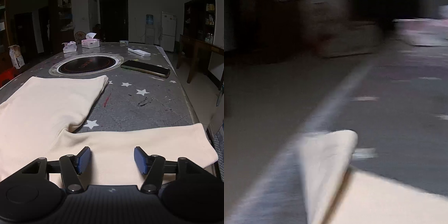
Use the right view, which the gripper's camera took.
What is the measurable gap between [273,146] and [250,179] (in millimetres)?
313

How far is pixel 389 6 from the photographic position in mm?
4624

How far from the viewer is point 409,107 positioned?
1.189 feet

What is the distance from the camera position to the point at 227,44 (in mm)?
4500

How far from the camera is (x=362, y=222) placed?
0.598 ft

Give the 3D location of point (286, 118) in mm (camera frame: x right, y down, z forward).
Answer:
(-350, 39, 2041)

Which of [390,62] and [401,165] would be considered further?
[390,62]

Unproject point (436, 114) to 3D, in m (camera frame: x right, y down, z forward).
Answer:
(0.122, 0.001, 0.335)

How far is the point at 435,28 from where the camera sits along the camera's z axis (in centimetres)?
70.1

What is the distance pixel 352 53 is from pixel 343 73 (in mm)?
732

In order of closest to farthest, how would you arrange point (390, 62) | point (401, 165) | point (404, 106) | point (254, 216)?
point (254, 216), point (401, 165), point (404, 106), point (390, 62)

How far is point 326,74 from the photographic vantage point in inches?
113.99

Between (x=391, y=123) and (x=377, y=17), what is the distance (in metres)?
4.730

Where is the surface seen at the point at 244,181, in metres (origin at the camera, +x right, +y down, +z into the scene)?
(-0.480, 0.342, 1.412)

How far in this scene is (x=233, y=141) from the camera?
6.069 ft

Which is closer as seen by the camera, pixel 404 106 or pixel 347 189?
pixel 347 189

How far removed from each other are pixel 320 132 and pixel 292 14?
3941mm

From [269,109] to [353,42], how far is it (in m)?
1.639

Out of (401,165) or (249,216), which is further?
(401,165)

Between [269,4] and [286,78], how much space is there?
132.7 centimetres

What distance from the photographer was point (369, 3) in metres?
4.629

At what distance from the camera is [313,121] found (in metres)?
0.358

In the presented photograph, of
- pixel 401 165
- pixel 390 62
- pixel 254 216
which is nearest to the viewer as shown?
pixel 254 216
